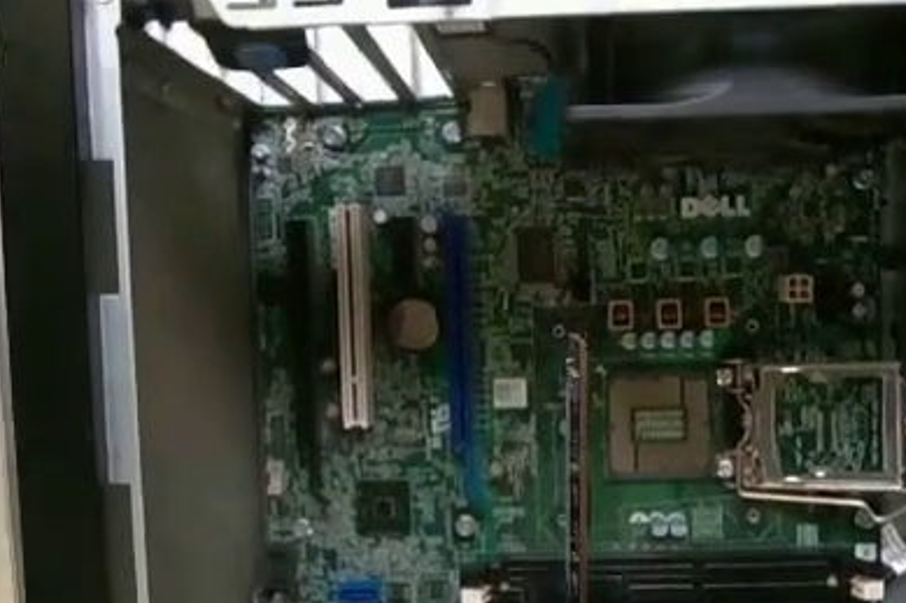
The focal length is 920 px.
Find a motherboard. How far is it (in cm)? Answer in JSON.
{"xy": [534, 357], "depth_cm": 36.4}
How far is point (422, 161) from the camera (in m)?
0.36
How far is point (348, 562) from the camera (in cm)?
37.4
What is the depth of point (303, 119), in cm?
36.1
